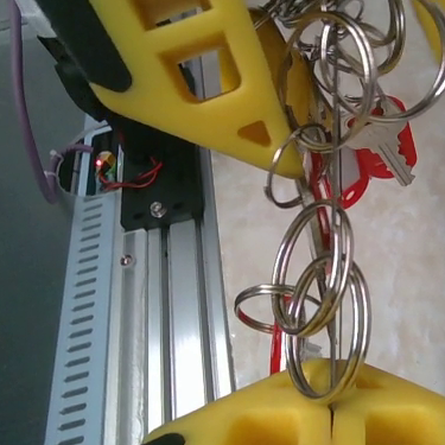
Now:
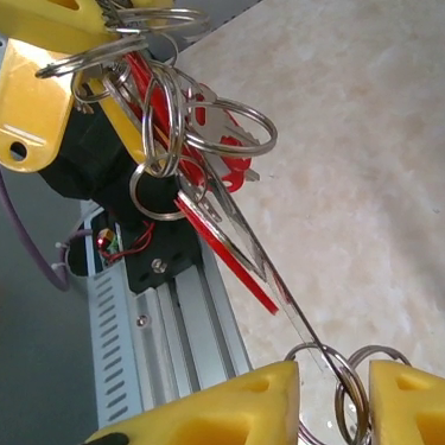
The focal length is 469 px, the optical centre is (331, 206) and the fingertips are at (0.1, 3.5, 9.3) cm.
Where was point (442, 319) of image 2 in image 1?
[430, 352]
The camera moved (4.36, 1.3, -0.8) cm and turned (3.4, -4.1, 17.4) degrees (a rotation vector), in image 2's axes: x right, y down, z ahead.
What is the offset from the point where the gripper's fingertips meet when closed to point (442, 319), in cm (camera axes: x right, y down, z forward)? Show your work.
In image 1: (430, 352)
Lens distortion: small
With the camera's turn undone = (430, 352) rotated by (-3.4, 4.1, -17.4) degrees = (513, 343)
Disparity in x = 513 - 442 = 71 px
Pixels from centre = 513 - 331 = 182 px
Depth = (focal length · move right - pixels from centre · move ahead) / disparity = (469 · 4.36 - 182 · (-0.8)) / 71 = (2044.84 - (-145.6)) / 71 = 2190.44 / 71 = 30.9 cm
Right of the camera = (x - centre x) · depth / focal length = (442 - 331) · 30.9 / 469 = 7.3 cm
Down from the camera = (y - centre y) · depth / focal length = (319 - 206) · 30.9 / 469 = 7.4 cm
Offset = (right, down, depth) - fingertips = (7.3, 7.4, 30.9) - (0.1, 3.5, 9.3) = (7.2, 3.9, 21.6) cm
Between the fingers? no
